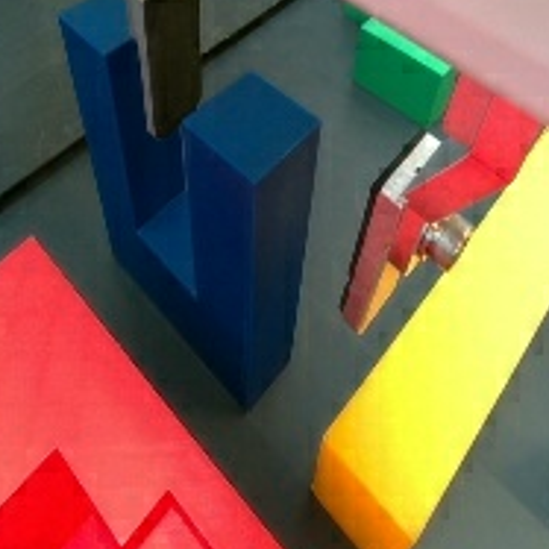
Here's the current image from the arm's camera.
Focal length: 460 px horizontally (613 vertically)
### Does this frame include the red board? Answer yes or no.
Yes

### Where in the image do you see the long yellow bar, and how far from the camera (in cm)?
(465, 350), 18 centimetres

